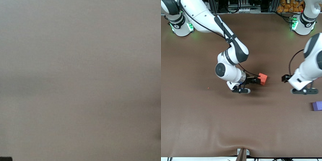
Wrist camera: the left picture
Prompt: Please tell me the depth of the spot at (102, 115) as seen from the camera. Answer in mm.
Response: 419 mm

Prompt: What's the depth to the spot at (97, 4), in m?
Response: 0.370 m

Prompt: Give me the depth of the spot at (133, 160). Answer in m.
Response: 0.436 m

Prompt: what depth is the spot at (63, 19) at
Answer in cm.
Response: 38.1 cm

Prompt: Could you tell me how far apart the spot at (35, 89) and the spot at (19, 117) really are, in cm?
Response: 5.2 cm

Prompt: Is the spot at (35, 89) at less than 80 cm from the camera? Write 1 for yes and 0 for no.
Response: 1

